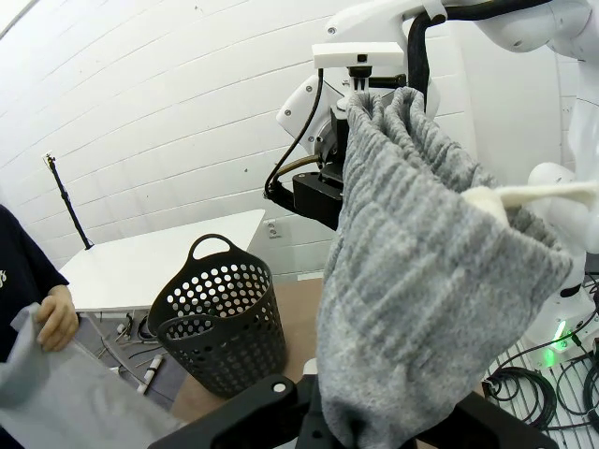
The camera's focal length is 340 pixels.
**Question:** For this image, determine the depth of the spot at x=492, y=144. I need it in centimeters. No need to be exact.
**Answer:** 155 centimeters

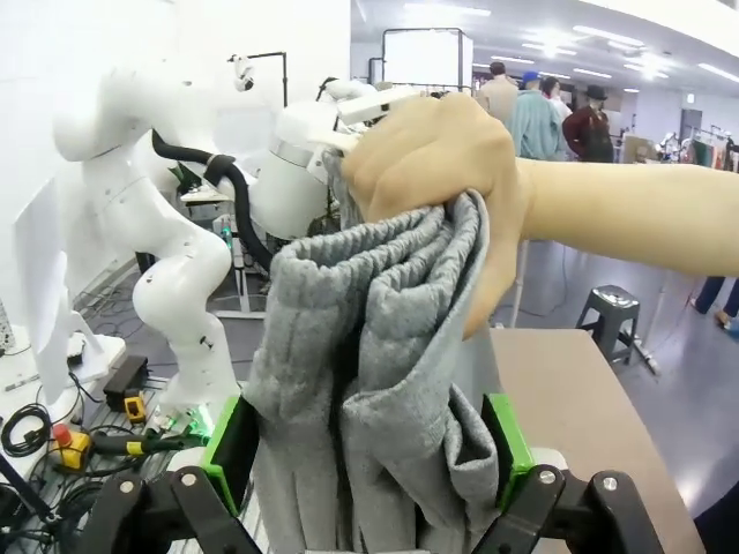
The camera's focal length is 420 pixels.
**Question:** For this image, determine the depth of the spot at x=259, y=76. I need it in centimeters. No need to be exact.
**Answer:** 239 centimeters

